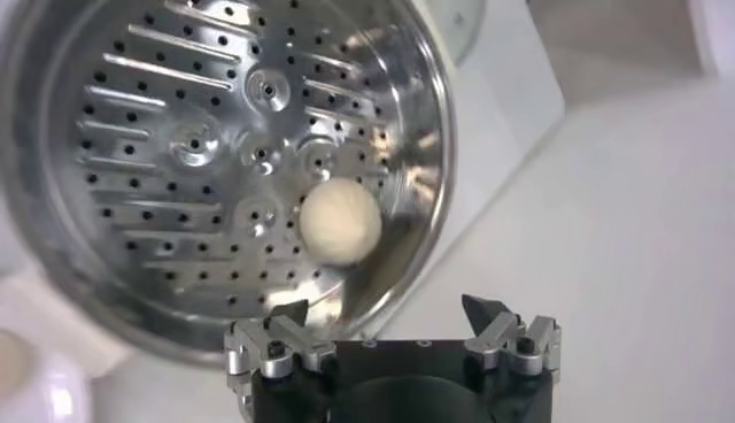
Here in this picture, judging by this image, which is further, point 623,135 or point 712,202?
point 623,135

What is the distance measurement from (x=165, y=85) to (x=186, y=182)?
6.9cm

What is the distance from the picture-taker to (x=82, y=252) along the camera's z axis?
9.67 inches

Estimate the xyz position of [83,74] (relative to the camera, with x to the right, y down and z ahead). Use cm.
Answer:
(-18.4, -9.0, 24.1)

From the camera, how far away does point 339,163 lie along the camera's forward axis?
0.335 meters

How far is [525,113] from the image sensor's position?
649 mm

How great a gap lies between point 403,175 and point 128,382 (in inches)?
14.65

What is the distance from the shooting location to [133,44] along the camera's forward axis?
0.254 meters

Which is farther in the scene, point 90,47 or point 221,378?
point 221,378

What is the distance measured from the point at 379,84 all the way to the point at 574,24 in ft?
2.969

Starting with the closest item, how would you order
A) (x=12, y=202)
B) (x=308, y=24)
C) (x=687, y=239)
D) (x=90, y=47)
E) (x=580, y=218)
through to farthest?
(x=12, y=202)
(x=90, y=47)
(x=308, y=24)
(x=687, y=239)
(x=580, y=218)

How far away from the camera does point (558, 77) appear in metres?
0.711

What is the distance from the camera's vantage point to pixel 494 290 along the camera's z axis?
1.691 ft

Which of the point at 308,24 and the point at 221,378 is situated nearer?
the point at 308,24

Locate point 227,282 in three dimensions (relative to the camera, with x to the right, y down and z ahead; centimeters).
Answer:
(-11.4, 5.3, 30.2)

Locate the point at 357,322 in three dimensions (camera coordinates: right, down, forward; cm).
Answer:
(-1.1, 8.3, 29.7)

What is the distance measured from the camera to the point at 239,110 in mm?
293

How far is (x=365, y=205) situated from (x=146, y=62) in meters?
0.186

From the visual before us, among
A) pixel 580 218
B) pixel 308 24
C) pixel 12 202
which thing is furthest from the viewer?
pixel 580 218

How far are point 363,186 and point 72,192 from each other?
0.672ft

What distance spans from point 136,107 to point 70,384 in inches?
11.83

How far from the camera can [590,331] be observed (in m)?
0.403

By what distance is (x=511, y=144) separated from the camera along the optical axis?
64.1 cm
